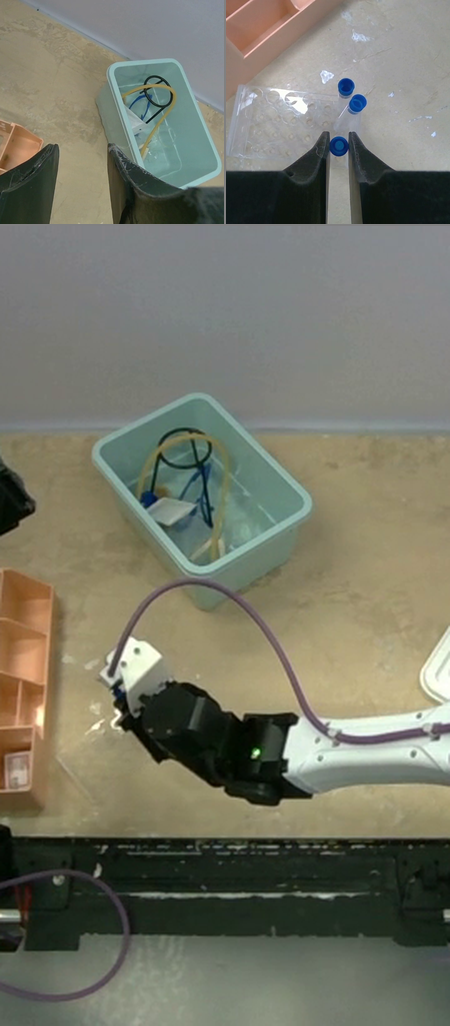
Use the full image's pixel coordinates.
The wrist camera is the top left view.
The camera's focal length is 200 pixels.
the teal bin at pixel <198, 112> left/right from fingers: right: 26 centimeters
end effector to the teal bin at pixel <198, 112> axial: 24 centimeters
